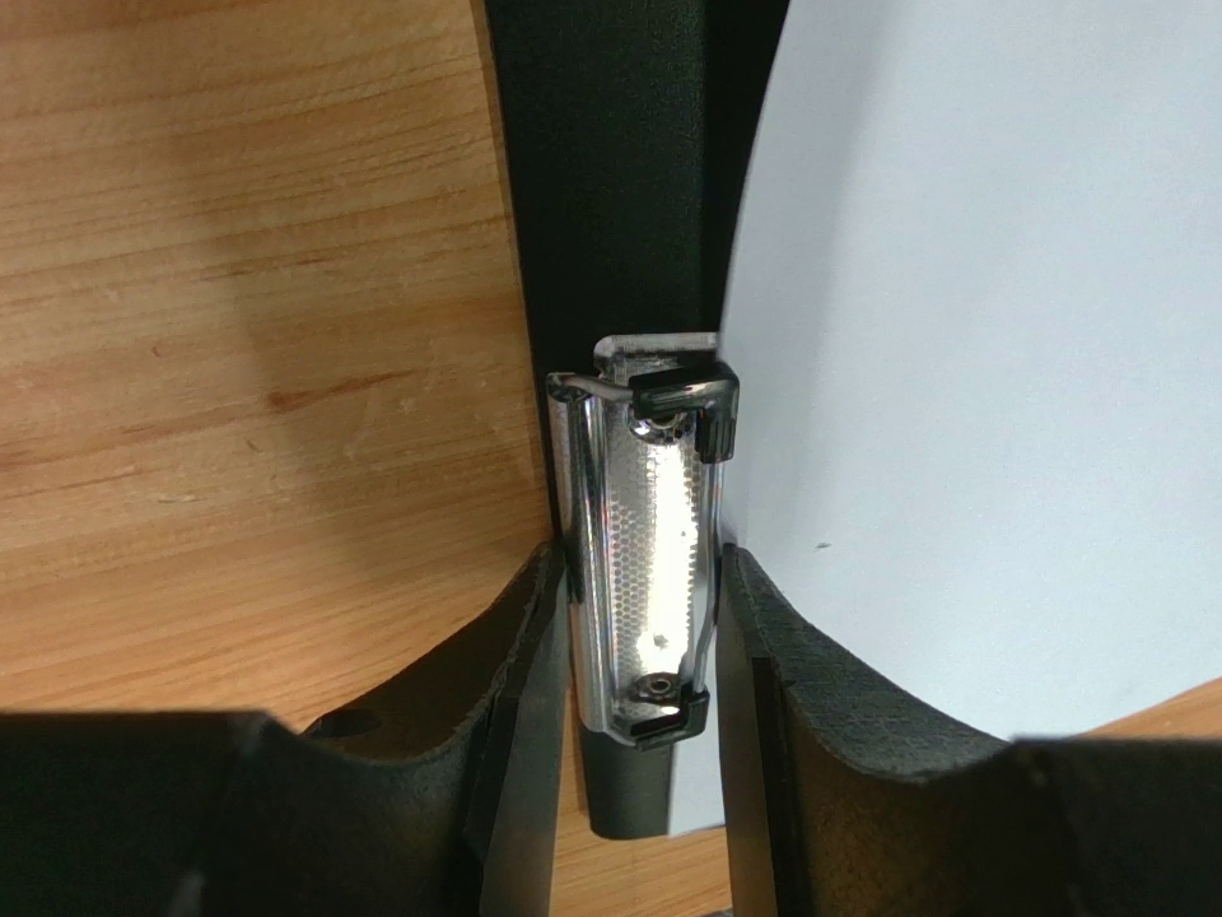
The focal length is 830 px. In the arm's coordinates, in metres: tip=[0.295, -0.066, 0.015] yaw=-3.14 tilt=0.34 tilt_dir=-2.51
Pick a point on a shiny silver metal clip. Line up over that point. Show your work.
Shiny silver metal clip: pixel (642, 422)
Going straight down, the gripper lands at: (646, 571)
Offset right in the image ≈ -0.001 m
Offset up in the image ≈ 0.034 m
Image right, in the arm's axes = (cos(yaw), sin(yaw)) = (cos(-3.14), sin(-3.14)) = (-1.000, -0.002)
Image up, in the arm's axes = (-sin(yaw), cos(yaw)) = (0.002, -1.000)
Move = offset right × image right + offset up × image up = -0.001 × (-1.000, -0.002) + 0.034 × (0.002, -1.000) = (0.001, -0.034) m
Goal = tip + move = (0.295, -0.066) + (0.001, -0.034) = (0.296, -0.100) m
Length of the move = √(0.001² + (-0.034)²) = 0.034 m
Already lined up (within 0.02 m)? 0.034 ≥ 0.02, so no
